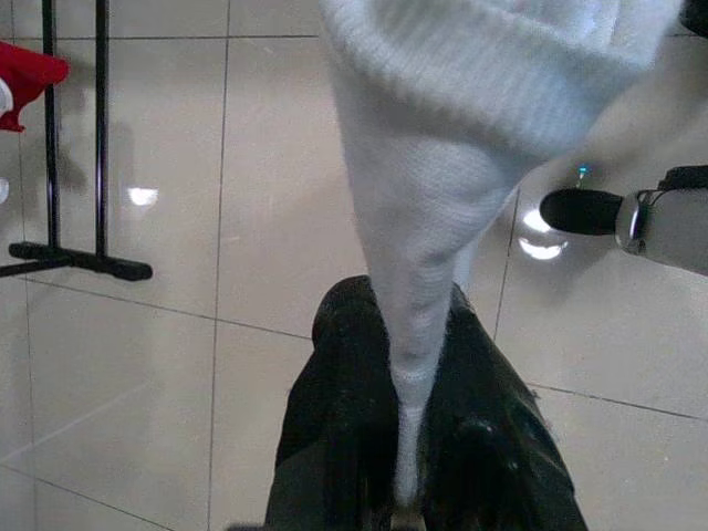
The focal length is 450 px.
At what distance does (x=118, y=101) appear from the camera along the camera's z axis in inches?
34.91

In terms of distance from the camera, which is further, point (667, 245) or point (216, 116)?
point (216, 116)

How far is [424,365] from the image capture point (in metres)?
0.062

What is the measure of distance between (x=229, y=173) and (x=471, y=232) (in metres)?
0.839

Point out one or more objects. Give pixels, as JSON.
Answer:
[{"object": "cloth", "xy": [441, 166]}]

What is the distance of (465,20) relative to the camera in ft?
0.217

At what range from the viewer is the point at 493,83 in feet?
0.217

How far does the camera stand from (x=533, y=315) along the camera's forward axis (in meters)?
0.720

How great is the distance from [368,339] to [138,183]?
0.965 meters

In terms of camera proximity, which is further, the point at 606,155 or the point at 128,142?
the point at 128,142

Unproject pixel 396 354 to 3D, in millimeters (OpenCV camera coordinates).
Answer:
(6, 12, 63)

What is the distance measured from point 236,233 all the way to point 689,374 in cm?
78.6

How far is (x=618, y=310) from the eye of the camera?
686mm

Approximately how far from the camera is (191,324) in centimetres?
91.8

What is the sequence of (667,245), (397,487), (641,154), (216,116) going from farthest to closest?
(216,116) → (641,154) → (667,245) → (397,487)

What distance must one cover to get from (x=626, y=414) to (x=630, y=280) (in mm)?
217

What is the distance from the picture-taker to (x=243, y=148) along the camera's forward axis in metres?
0.827

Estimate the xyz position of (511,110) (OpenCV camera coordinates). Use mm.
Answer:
(23, -24, 66)
